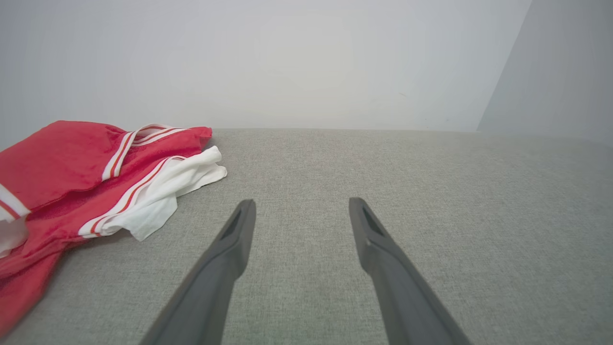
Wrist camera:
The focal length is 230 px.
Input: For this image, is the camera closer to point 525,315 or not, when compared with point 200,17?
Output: yes
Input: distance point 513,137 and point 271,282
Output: approx. 19.1 inches
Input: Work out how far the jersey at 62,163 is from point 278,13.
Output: approx. 19.3 inches
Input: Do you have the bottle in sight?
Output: no
